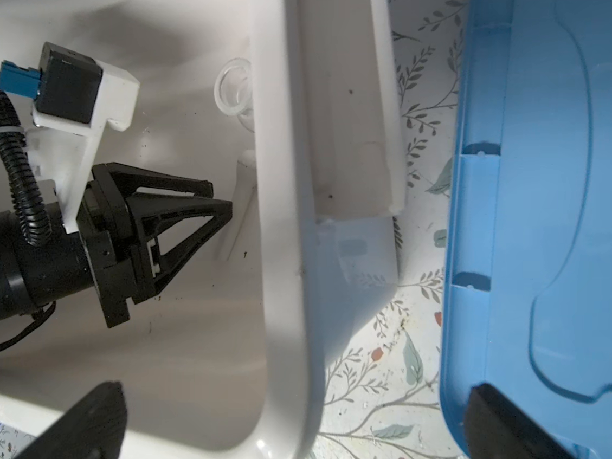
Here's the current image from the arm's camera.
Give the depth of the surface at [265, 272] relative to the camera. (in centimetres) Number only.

9.9

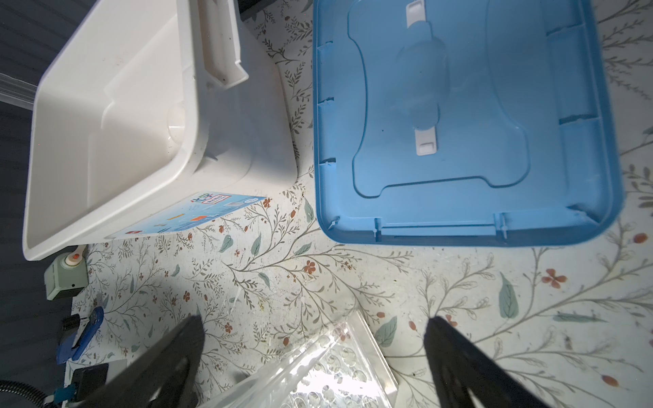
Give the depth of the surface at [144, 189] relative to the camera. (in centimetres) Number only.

16.2

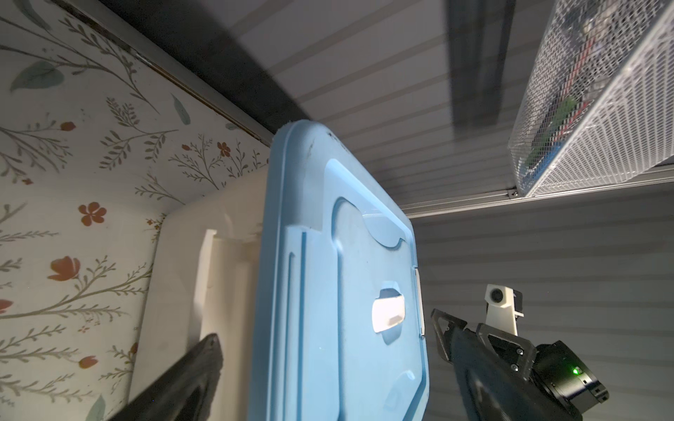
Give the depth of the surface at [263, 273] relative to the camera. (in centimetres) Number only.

11.5

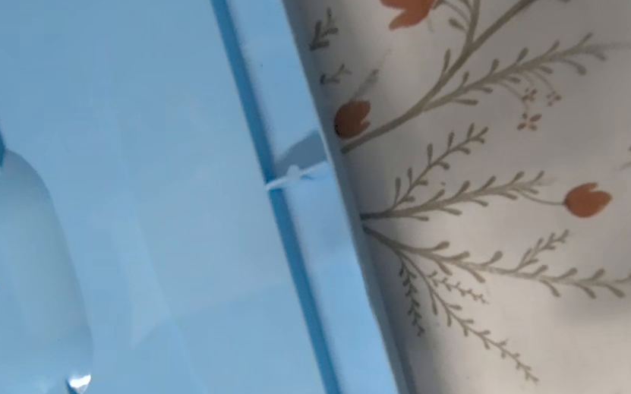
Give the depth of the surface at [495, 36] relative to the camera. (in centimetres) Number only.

12.1

